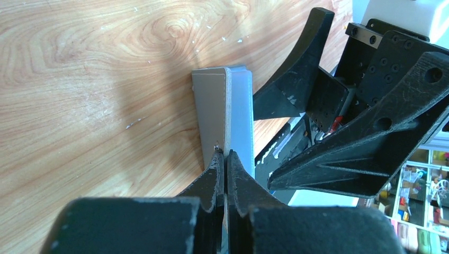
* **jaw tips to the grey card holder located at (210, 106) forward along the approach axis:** 0.04 m.
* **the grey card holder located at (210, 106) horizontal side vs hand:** Left.
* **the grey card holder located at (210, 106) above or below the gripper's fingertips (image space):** Above.
